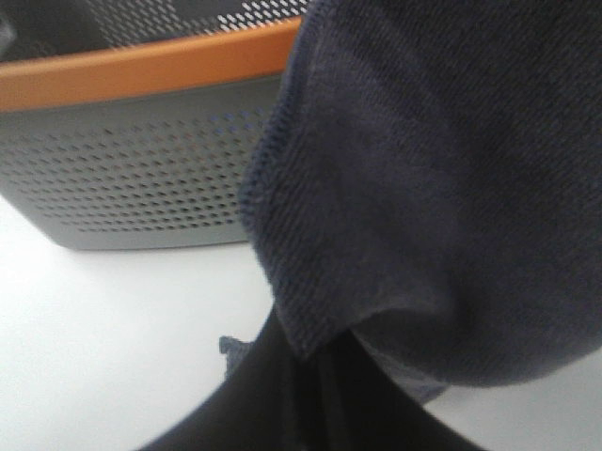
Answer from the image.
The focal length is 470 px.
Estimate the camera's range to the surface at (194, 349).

Its depth is about 0.312 m.

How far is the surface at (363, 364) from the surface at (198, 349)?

approx 0.248 m

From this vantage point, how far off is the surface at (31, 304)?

Somewhere near 0.344 m.

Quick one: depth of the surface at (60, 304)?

The surface at (60, 304) sits about 0.341 m away.

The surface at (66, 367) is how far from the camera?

Estimated at 0.313 m.

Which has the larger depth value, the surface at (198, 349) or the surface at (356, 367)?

The surface at (198, 349) is farther.

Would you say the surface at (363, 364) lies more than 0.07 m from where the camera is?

yep

